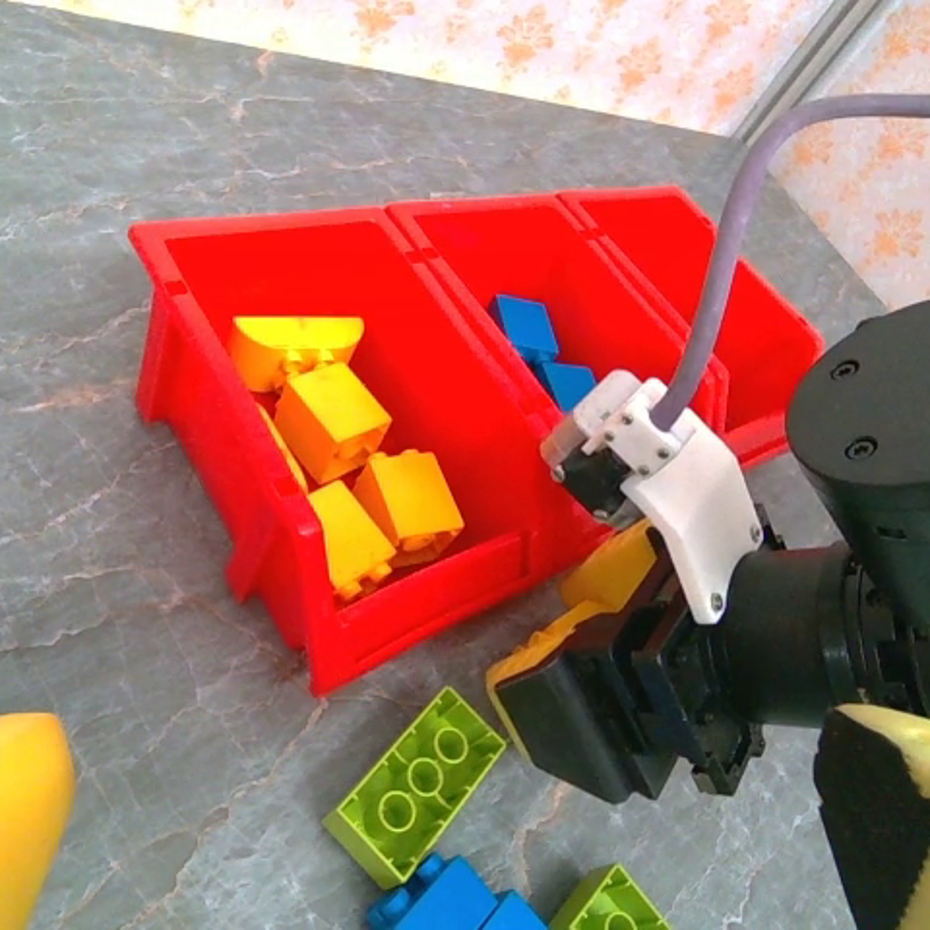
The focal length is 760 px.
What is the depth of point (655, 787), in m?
0.252
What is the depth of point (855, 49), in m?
0.768
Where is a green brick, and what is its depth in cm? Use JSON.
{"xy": [392, 818], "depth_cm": 26.0}
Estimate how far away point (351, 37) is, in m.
0.588
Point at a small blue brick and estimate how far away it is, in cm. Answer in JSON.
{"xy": [522, 318], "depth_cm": 41.8}
